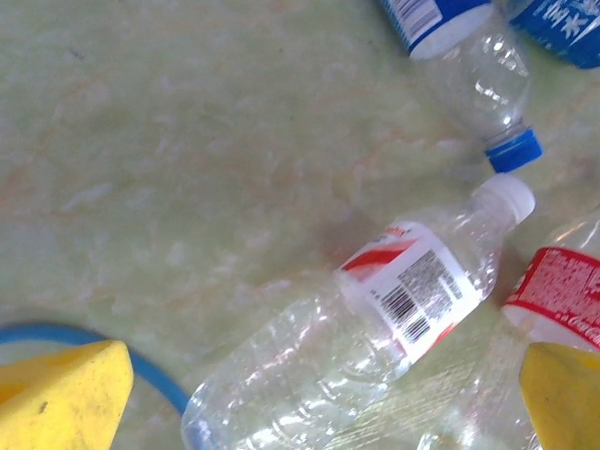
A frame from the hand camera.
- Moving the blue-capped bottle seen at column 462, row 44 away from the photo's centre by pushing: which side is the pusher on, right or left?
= left
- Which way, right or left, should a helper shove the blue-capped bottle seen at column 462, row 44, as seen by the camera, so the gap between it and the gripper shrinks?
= left
